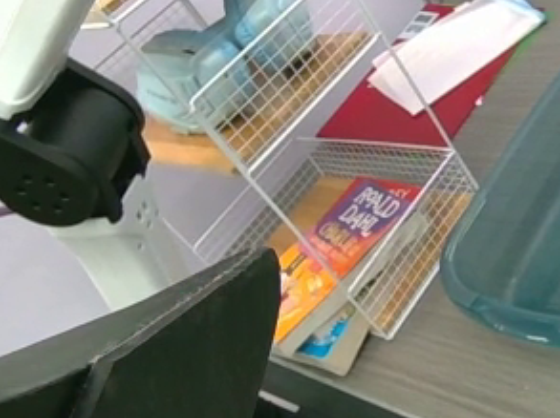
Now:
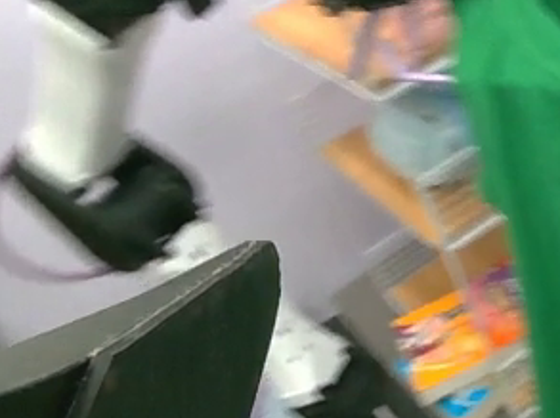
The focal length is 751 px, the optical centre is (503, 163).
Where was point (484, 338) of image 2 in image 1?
[328, 273]
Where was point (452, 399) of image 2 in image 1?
[313, 342]
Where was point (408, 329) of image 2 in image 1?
hidden
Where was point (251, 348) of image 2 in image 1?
on the gripper
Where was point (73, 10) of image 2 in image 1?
moved
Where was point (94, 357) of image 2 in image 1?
on the gripper
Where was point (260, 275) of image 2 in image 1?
on the gripper
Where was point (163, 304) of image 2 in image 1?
on the gripper
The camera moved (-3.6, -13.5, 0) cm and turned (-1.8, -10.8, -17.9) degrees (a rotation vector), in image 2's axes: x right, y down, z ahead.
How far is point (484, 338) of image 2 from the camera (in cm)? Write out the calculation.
In image 1: (328, 273)
Lens distortion: small
Corrected for the turn = (328, 273) rotated by (1.8, 10.8, 17.9) degrees = (450, 211)
Shift in y = 211 - 338 = -127 px
Pixels from centre = 211 - 163 = 48 px
Depth = (focal length * move down - pixels from centre * move ahead) / shift = (751 * (-13.5) - 48 * 0) / (-127) = (-10138.5 - 0) / (-127) = -10138.5 / (-127) = 79.8 cm
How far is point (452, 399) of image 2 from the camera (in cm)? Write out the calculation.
In image 1: (313, 342)
Lens distortion: small
Corrected for the turn = (313, 342) rotated by (1.8, 10.8, 17.9) degrees = (417, 269)
Shift in y = 269 - 399 = -130 px
Pixels from centre = 269 - 163 = 106 px
Depth = (focal length * move down - pixels from centre * move ahead) / shift = (751 * (-13.5) - 106 * 0) / (-130) = (-10138.5 - 0) / (-130) = -10138.5 / (-130) = 78.0 cm
